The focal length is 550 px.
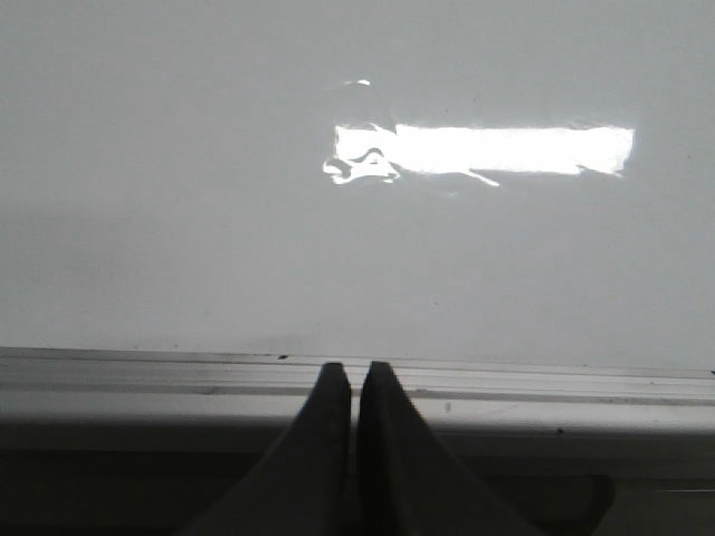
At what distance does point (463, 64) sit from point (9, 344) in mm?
168

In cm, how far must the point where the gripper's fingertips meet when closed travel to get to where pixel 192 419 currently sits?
5.4

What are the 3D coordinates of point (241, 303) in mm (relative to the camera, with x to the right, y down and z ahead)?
(-36, 18, 170)

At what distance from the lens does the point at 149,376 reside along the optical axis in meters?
0.153

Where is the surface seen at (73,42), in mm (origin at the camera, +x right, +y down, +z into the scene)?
(-95, -67, 185)

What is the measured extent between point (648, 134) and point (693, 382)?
85 mm

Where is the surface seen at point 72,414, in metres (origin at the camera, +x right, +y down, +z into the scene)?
(-0.073, 0.043, 0.142)

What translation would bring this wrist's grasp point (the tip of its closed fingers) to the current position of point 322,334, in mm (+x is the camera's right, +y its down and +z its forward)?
(-11, -6, 51)

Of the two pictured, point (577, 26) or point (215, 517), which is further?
point (577, 26)

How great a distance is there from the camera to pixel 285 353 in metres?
0.167

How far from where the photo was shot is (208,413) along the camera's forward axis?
147 millimetres

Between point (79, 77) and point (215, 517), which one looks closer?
point (215, 517)

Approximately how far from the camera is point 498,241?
18.3 cm

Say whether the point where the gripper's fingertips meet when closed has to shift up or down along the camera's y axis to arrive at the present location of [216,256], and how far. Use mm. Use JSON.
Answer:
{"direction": "up", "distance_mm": 30}

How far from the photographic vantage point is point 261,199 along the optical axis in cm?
17.7

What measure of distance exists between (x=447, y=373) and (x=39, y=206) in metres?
0.137

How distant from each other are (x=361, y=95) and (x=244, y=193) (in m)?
0.051

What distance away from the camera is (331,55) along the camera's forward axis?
0.185 metres

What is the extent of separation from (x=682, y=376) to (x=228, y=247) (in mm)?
149

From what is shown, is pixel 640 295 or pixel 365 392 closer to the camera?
pixel 365 392

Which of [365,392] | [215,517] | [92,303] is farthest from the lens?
[92,303]

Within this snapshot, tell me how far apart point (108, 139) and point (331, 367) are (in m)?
0.120

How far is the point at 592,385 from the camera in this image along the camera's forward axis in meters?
0.168

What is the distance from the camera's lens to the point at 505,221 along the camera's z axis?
0.184m

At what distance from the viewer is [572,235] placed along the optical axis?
186 millimetres

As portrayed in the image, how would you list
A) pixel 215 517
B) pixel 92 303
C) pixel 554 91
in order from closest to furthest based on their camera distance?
pixel 215 517, pixel 92 303, pixel 554 91

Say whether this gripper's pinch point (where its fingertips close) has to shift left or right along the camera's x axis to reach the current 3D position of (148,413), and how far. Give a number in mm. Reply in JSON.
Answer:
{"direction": "left", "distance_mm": 54}
